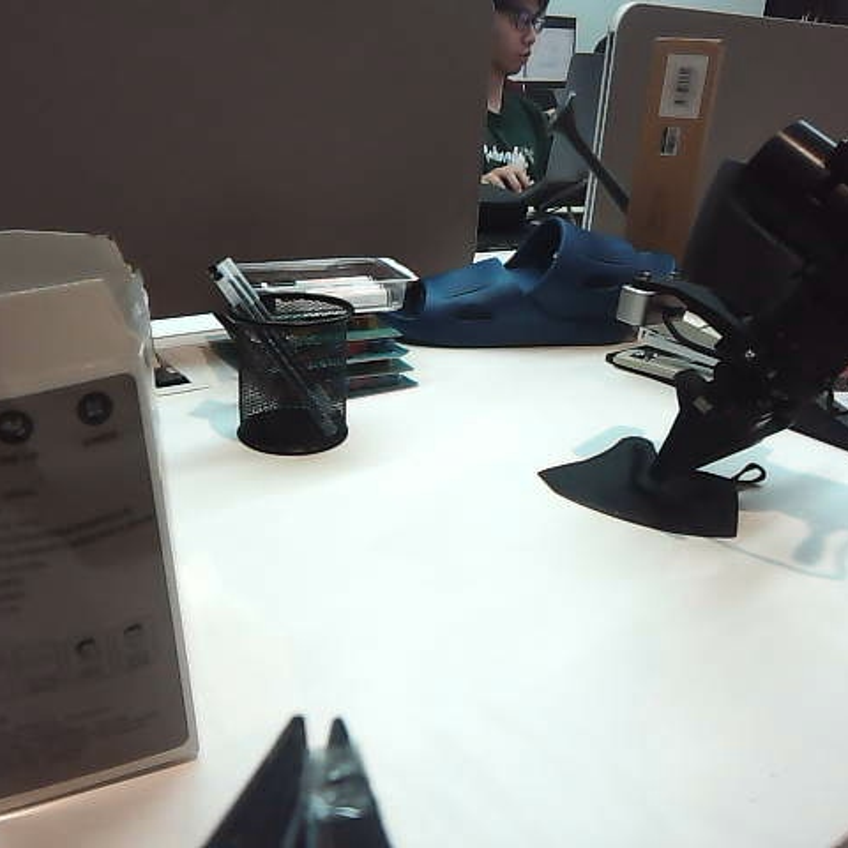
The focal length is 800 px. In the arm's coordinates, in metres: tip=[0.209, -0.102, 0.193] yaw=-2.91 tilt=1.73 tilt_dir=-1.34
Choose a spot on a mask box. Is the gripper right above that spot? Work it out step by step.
Mask box: at (23, 566)
Going straight down, the gripper lands: below the image
Gap right in the image ≈ -0.110 m
Gap up in the image ≈ 0.146 m
Image right, in the arm's axes = (cos(yaw), sin(yaw)) = (cos(-2.91), sin(-2.91)) = (-0.973, -0.230)
Image up, in the arm's axes = (-sin(yaw), cos(yaw)) = (0.230, -0.973)
Move = gap right · image right + gap up · image up = -0.110 · (-0.973, -0.230) + 0.146 · (0.230, -0.973) = (0.141, -0.117) m
Target = tip + move = (0.209, -0.102) + (0.141, -0.117) = (0.350, -0.219) m
Length of the move = √(0.141² + (-0.117)²) = 0.183 m
Lined up (within 0.02 m)? 0.183 ≥ 0.02, so no
